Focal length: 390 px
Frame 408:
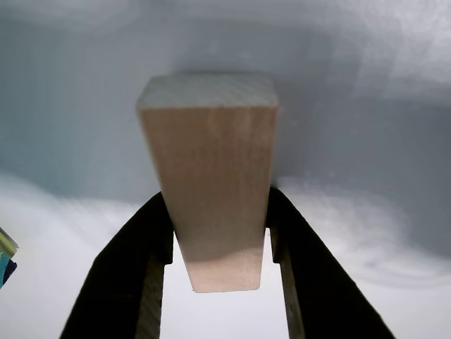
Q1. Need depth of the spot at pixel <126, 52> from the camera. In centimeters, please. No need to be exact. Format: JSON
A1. {"answer_cm": 10}

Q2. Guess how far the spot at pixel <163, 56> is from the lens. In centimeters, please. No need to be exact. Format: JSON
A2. {"answer_cm": 10}

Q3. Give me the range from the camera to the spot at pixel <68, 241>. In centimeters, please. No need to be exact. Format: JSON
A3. {"answer_cm": 16}

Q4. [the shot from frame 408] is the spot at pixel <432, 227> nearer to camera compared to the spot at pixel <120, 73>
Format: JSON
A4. {"answer": false}

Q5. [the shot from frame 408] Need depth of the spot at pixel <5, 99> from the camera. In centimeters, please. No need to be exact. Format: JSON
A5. {"answer_cm": 12}

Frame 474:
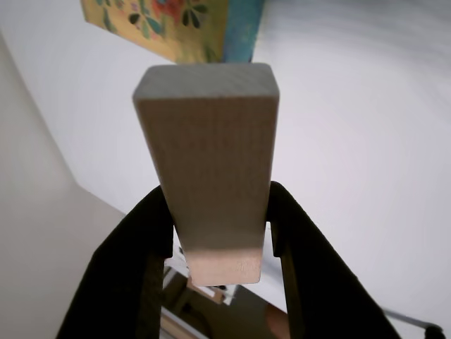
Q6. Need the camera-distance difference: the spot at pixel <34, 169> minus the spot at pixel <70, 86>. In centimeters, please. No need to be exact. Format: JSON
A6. {"answer_cm": 20}

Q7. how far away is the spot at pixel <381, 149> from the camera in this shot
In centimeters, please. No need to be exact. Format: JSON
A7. {"answer_cm": 26}

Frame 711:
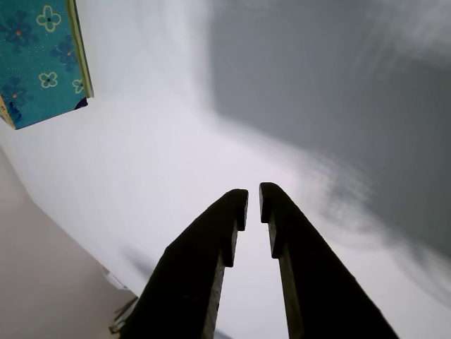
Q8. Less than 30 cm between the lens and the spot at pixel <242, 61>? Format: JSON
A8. {"answer": true}

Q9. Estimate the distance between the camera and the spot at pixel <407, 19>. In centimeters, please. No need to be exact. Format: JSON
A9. {"answer_cm": 11}

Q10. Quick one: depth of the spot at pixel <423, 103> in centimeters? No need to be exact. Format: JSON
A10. {"answer_cm": 12}

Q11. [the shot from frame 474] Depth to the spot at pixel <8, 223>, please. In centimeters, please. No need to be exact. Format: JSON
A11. {"answer_cm": 60}

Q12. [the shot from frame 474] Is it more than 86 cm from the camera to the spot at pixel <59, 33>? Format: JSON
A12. {"answer": false}

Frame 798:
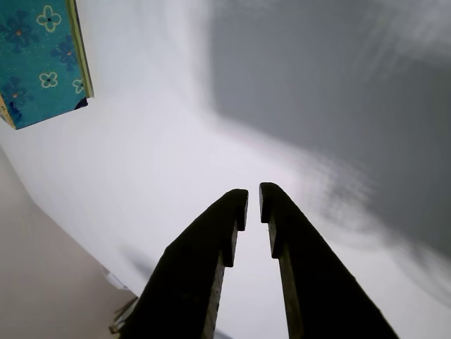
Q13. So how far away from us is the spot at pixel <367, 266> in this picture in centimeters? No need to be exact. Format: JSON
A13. {"answer_cm": 17}

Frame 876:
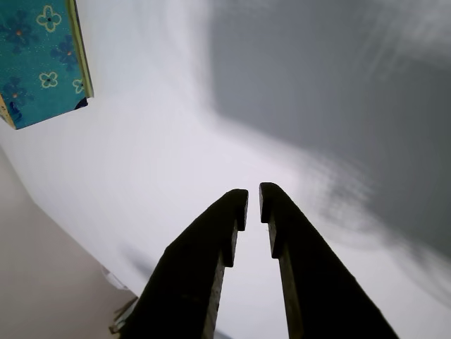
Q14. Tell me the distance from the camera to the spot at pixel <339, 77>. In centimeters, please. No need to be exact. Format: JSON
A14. {"answer_cm": 14}

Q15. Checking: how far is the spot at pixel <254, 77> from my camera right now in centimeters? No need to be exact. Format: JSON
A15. {"answer_cm": 16}

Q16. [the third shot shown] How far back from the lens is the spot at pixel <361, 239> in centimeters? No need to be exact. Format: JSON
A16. {"answer_cm": 16}

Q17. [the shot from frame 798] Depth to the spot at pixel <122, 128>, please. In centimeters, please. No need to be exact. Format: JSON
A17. {"answer_cm": 23}

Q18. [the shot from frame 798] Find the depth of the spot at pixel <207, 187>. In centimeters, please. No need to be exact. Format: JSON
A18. {"answer_cm": 21}

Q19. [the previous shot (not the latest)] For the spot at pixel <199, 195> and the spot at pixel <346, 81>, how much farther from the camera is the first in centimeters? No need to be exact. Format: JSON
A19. {"answer_cm": 8}

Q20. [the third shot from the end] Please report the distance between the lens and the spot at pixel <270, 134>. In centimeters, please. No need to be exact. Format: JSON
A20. {"answer_cm": 17}

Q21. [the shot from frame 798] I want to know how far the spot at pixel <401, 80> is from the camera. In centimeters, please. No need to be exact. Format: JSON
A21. {"answer_cm": 12}

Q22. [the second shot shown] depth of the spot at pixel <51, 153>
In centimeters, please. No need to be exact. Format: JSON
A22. {"answer_cm": 67}

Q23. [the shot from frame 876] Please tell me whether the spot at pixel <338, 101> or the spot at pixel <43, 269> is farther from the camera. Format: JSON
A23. {"answer": "spot at pixel <43, 269>"}

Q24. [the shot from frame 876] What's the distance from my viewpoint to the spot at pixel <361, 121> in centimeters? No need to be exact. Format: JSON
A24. {"answer_cm": 14}

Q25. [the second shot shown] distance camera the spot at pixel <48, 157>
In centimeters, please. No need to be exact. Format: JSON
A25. {"answer_cm": 66}

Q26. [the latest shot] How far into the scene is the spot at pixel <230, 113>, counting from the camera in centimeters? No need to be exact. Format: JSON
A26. {"answer_cm": 17}

